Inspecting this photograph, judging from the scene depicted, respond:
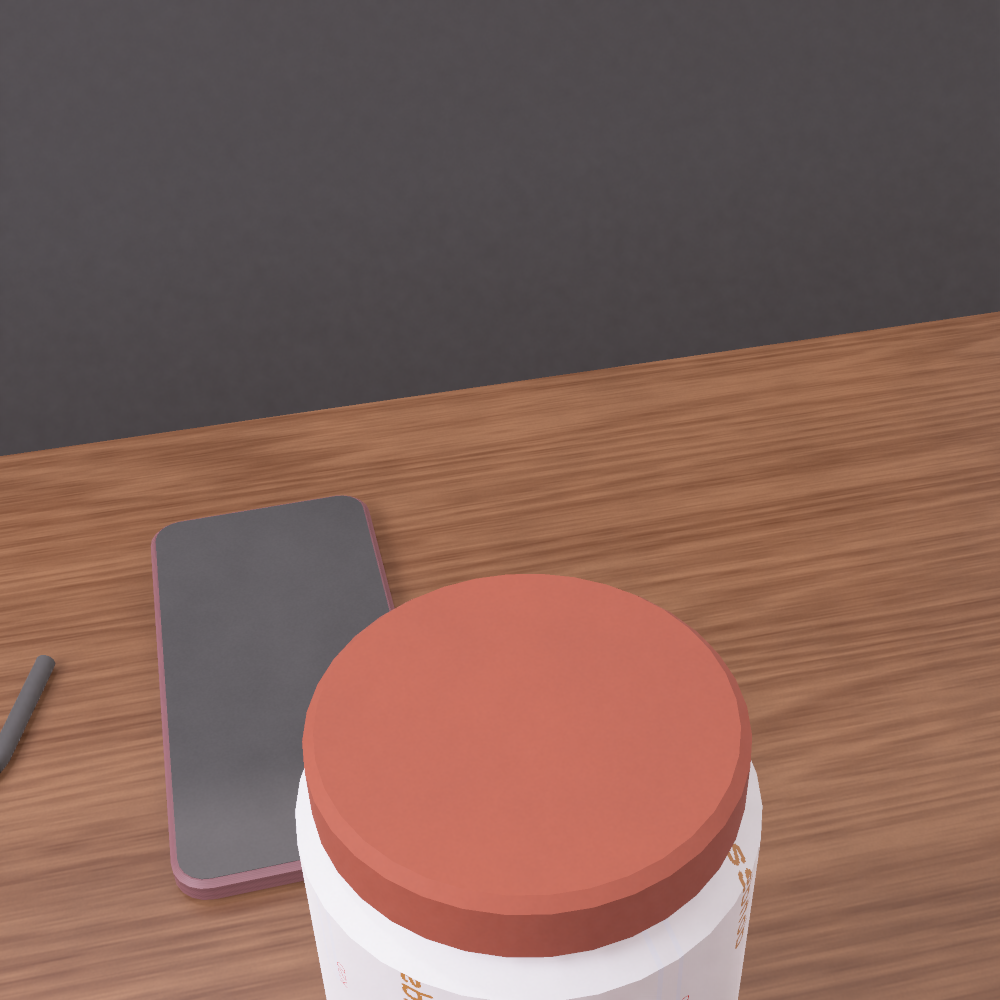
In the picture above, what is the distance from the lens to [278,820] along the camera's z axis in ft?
1.287

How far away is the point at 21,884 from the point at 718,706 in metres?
0.238

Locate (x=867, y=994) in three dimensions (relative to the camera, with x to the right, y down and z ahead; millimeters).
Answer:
(93, 125, 355)

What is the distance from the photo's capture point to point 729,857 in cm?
23.2

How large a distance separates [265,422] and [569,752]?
0.351m

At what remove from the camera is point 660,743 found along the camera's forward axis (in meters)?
0.230

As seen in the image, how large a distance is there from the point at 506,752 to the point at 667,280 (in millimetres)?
640

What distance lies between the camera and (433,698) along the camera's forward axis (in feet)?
0.784

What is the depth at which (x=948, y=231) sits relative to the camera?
2.820 feet

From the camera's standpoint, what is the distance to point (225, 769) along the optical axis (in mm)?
407

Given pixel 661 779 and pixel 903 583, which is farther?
pixel 903 583

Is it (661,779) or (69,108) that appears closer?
(661,779)

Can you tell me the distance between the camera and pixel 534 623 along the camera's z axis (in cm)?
25.3

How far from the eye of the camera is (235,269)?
77.2 centimetres

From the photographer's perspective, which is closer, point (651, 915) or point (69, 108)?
point (651, 915)

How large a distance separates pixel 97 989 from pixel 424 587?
0.559 ft

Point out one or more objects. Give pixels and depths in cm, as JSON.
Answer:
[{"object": "jar", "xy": [529, 801], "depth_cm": 22.1}]

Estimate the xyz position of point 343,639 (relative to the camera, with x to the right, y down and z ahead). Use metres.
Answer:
(-0.050, 0.045, 0.448)
